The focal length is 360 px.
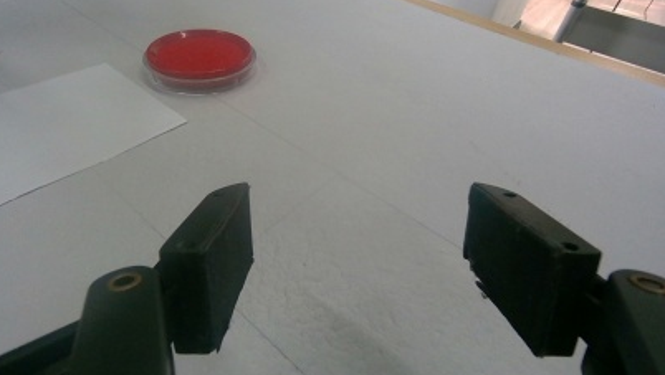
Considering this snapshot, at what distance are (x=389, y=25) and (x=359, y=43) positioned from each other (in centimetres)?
6.1

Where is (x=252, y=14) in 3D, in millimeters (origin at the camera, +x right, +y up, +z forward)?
(-81, 175, 359)

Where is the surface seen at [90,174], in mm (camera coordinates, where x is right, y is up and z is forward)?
(-127, 7, 186)

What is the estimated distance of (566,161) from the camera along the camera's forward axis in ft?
0.770

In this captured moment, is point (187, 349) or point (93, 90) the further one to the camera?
point (93, 90)

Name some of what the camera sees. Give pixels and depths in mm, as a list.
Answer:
- round red dish [199, 58]: 259 mm

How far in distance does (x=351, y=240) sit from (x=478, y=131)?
136 mm

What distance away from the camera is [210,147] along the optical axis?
21.0 centimetres

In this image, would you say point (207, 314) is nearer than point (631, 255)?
Yes

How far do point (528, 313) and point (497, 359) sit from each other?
7.9 cm

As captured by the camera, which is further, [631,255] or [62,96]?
[62,96]

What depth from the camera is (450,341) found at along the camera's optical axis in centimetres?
14.2

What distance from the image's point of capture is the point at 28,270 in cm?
14.5

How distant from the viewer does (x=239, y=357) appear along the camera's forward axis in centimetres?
13.0

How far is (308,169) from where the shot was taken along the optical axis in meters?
0.205

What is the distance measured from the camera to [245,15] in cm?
35.5

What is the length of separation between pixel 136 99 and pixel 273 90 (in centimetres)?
9.2

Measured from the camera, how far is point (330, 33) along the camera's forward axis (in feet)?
1.121
